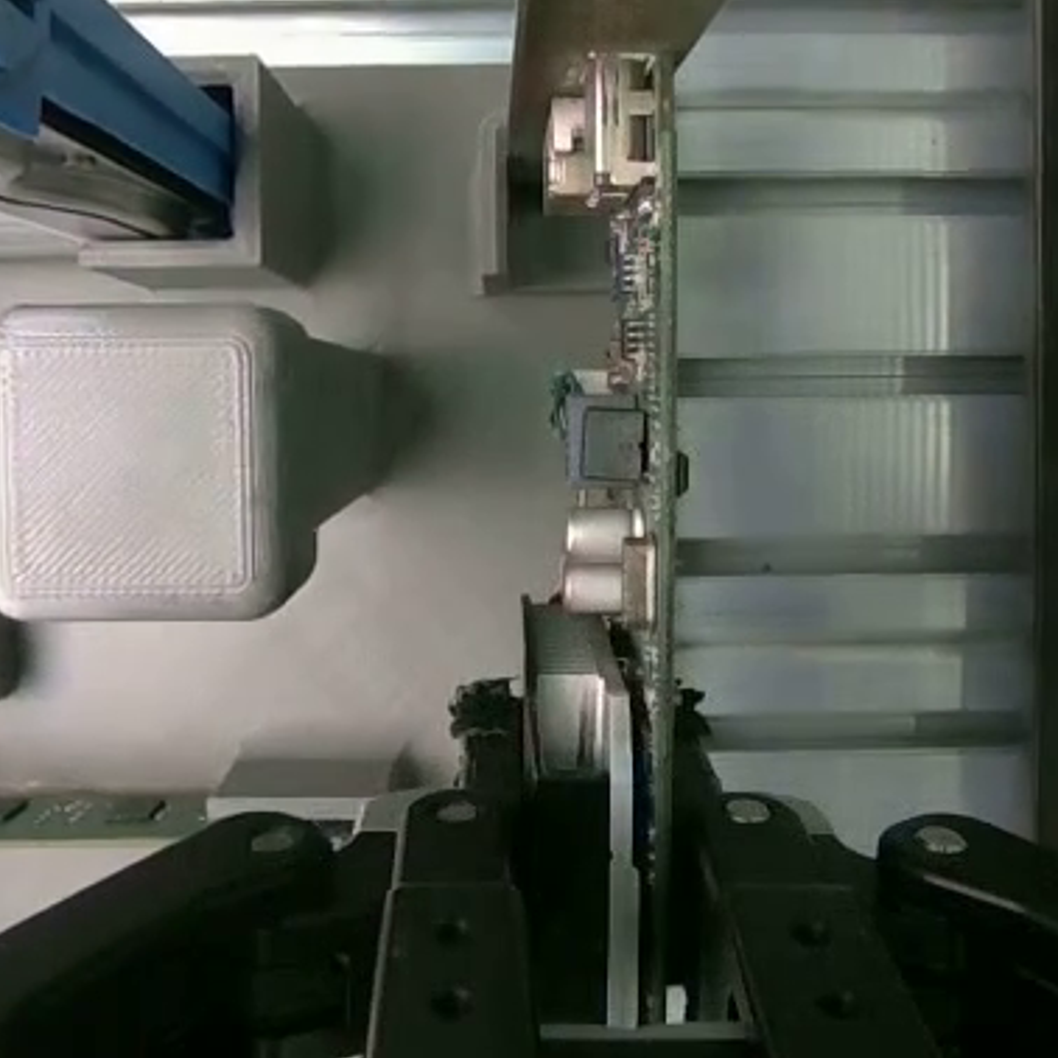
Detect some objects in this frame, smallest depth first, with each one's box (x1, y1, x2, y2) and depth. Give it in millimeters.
1. gray plastic block: [470, 115, 613, 297]; 210 mm
2. gray plastic block: [78, 59, 330, 291]; 211 mm
3. gray plastic block: [207, 756, 395, 823]; 221 mm

